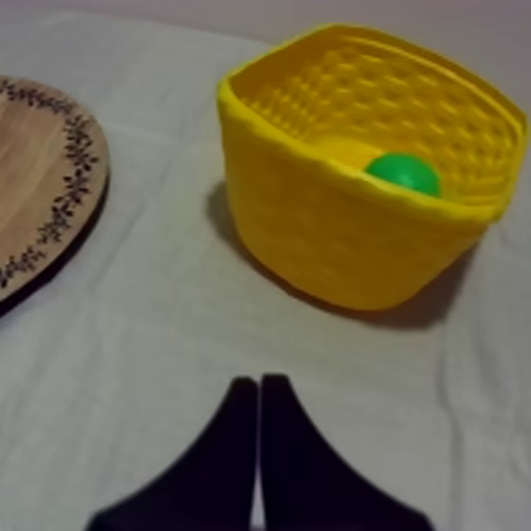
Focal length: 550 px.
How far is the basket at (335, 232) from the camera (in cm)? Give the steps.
True span ≈ 16.3 cm
Edge pixels: (216, 96), (484, 230)
Apparent span = √((484 - 216)² + (230 - 96)²) = 300 px
Distance from the camera = focal length × true span / apparent span = 550 × 16.3 / 300 = 29.9 cm
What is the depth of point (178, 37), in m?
0.57
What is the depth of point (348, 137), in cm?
47.4
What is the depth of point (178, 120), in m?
0.46
